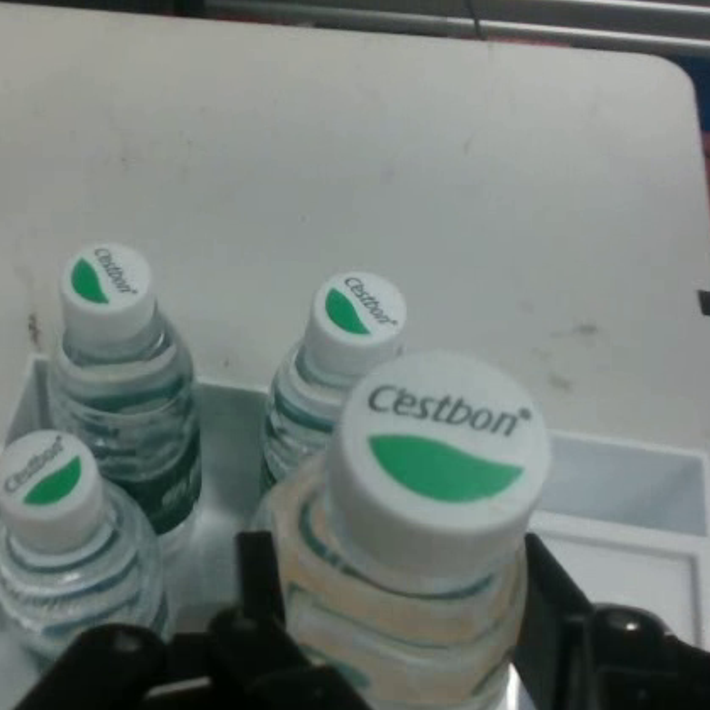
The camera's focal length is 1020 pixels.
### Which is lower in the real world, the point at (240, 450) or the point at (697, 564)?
Of the point at (240, 450) and the point at (697, 564), the point at (240, 450) is lower.

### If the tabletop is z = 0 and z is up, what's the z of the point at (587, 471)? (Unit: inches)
Measured up from the tabletop, the point at (587, 471) is at 2.4 inches.

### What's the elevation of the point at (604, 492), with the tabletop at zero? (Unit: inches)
Measured up from the tabletop, the point at (604, 492) is at 1.9 inches.

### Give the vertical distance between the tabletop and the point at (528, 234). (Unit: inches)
The point at (528, 234) is 0.0 inches above the tabletop.

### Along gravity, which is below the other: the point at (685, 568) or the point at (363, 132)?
The one that's lower is the point at (363, 132).

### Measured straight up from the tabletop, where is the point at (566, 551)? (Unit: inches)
The point at (566, 551) is 3.0 inches above the tabletop.

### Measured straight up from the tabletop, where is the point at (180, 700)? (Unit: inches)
The point at (180, 700) is 13.2 inches above the tabletop.

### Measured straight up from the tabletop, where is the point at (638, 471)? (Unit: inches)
Relative to the tabletop, the height of the point at (638, 471) is 2.6 inches.

